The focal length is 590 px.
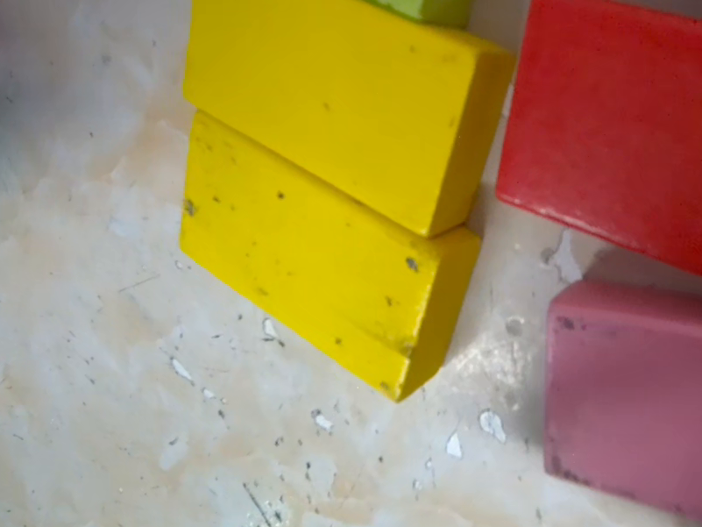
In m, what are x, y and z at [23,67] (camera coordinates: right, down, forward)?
(-0.086, -0.051, 0.193)

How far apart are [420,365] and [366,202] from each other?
30 millimetres

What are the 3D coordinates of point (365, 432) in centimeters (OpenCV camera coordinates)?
(0.5, 3.6, 14.1)

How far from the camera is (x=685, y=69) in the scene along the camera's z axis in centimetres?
6.7

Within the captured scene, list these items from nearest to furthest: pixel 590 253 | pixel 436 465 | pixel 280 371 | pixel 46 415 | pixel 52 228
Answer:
1. pixel 590 253
2. pixel 436 465
3. pixel 280 371
4. pixel 52 228
5. pixel 46 415

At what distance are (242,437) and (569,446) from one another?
0.333 ft

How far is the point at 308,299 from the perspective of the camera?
120mm

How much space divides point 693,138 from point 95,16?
5.89 inches

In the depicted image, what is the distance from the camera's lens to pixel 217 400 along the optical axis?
0.568ft

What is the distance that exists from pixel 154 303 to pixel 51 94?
60mm

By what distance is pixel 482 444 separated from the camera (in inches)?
4.72

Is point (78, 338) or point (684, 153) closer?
point (684, 153)

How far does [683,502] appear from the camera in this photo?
80 millimetres

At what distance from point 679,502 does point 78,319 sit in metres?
0.181

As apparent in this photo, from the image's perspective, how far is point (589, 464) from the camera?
8.9 cm

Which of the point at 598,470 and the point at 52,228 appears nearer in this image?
the point at 598,470

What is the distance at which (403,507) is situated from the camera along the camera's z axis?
0.454ft

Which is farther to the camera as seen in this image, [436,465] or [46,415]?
[46,415]

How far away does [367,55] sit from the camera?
0.099 meters

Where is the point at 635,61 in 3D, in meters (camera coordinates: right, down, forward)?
(0.038, -0.025, 0.071)

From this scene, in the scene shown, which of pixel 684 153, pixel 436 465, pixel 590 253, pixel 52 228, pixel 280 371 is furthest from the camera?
pixel 52 228

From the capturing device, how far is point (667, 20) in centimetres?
6.8
